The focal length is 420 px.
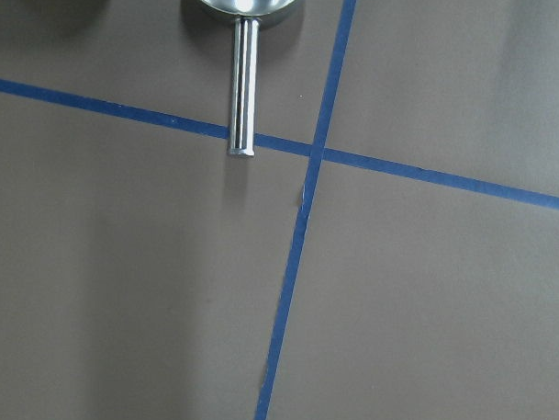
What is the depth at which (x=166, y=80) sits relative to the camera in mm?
336

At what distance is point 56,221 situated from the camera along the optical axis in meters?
0.34

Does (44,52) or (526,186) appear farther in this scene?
(526,186)

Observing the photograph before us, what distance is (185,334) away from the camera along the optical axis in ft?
1.15

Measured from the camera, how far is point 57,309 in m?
0.34

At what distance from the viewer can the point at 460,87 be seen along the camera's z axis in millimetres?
349

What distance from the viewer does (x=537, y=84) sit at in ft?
1.16

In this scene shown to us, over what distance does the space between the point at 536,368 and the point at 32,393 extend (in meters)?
0.43

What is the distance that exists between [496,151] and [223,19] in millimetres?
242

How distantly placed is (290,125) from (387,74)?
0.09 m

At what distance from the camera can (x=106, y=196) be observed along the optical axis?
0.34 m

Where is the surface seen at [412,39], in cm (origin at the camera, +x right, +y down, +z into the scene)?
(10.7, -13.7, 34.4)

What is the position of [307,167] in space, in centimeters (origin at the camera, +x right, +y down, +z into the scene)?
(2.2, -3.5, 34.7)

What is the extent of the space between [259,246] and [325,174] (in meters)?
0.08

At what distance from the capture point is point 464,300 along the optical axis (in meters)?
0.36

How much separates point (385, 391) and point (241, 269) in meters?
0.16

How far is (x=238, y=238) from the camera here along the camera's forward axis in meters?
0.35

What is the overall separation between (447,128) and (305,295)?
18.1 centimetres

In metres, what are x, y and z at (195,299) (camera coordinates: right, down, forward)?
(-0.070, 0.074, 0.350)

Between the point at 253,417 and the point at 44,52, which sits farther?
the point at 253,417
